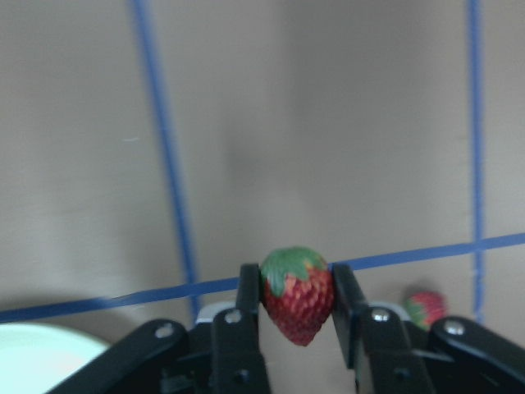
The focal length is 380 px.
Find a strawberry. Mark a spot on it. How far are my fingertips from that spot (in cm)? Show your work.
Where the fingertips would meet: pixel (296, 289), depth ≈ 15.9 cm
Strawberry: pixel (296, 277), depth ≈ 14.0 cm
Ahead = object depth - fingertip depth = 14.0 - 15.9 = -1.9 cm
Right of the fingertips ≈ -0.1 cm
Down from the fingertips ≈ -0.9 cm
Straight-line distance = √(ahead² + right² + down²) = √((-1.9)² + (-0.1)² + (-0.9)²) = 2.1 cm
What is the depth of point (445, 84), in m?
0.29
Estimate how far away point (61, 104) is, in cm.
24.6
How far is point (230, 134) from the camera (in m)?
0.27
